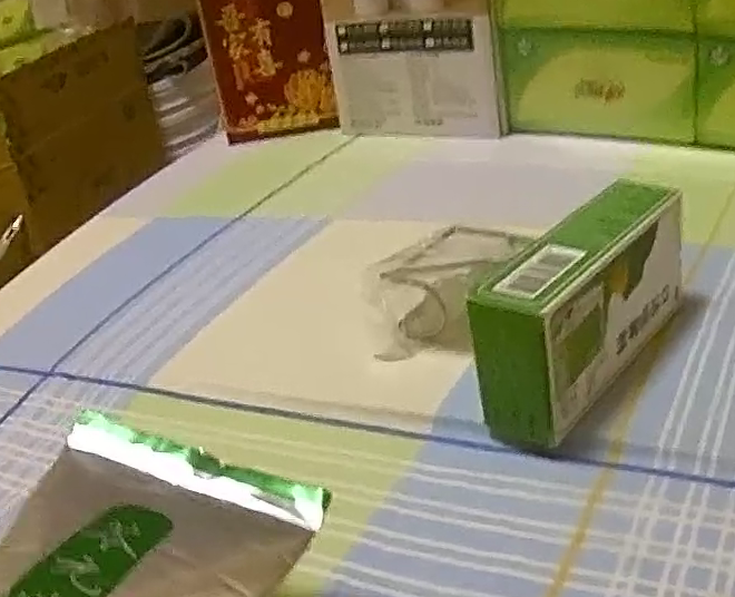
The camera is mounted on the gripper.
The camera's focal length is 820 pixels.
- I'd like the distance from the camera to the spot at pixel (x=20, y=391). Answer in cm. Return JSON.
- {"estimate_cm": 40.2}
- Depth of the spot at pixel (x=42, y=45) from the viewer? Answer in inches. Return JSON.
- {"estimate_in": 51.9}
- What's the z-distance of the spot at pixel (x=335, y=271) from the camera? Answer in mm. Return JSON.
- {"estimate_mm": 434}
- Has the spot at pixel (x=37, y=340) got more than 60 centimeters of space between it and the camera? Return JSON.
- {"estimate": false}
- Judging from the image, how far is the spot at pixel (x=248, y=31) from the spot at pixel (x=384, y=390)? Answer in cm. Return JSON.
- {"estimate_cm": 38.6}
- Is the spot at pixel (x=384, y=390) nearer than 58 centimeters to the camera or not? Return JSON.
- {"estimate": true}
